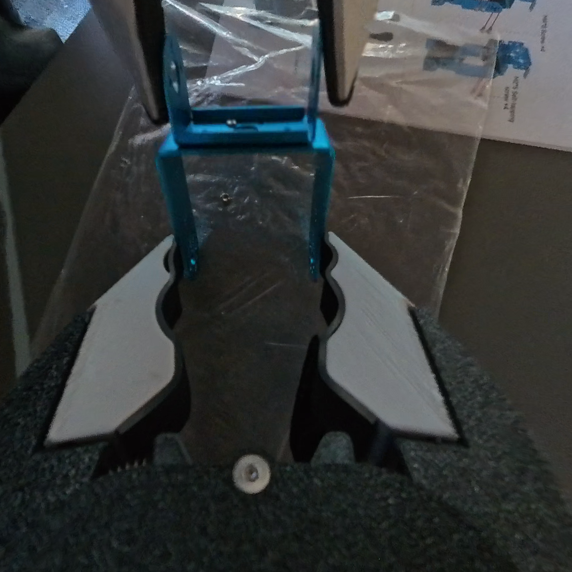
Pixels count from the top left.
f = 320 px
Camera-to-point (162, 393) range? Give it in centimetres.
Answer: around 6.7 cm
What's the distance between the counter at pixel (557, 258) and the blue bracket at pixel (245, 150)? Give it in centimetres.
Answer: around 15.5 cm
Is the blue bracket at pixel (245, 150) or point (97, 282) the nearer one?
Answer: the blue bracket at pixel (245, 150)
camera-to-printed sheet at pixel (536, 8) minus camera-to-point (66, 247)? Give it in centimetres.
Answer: around 2.8 cm
